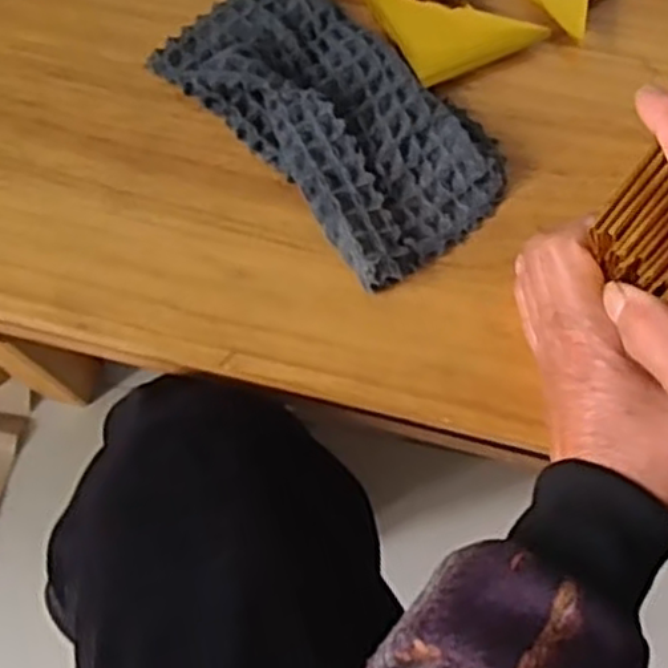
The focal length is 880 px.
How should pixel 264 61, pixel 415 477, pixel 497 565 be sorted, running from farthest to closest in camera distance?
pixel 415 477, pixel 264 61, pixel 497 565

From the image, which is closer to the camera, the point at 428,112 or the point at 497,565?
the point at 497,565

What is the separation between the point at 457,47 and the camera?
446mm

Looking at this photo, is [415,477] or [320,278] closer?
[320,278]

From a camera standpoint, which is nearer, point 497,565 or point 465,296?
point 497,565

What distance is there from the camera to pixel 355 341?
0.415m

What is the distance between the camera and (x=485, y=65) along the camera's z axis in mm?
455

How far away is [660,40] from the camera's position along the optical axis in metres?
0.454

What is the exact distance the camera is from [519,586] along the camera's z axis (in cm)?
30.9

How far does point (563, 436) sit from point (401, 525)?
50.2 centimetres

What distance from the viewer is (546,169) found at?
0.434m

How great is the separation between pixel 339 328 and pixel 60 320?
0.425 feet

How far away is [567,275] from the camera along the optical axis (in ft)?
1.116

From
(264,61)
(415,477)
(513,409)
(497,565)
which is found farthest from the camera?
(415,477)

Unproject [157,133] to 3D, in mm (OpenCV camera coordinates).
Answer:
(-90, -103, 453)

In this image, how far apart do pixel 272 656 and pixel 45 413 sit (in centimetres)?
56.6

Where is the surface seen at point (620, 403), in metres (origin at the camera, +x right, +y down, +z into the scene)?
(0.108, 0.026, 0.331)

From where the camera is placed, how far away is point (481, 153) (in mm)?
420

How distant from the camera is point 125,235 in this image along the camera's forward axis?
43.8cm

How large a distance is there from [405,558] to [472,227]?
0.436 m

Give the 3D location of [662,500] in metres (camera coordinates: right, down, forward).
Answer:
(0.121, 0.060, 0.326)

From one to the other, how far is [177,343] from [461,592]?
0.178m

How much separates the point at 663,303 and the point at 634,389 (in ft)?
0.127
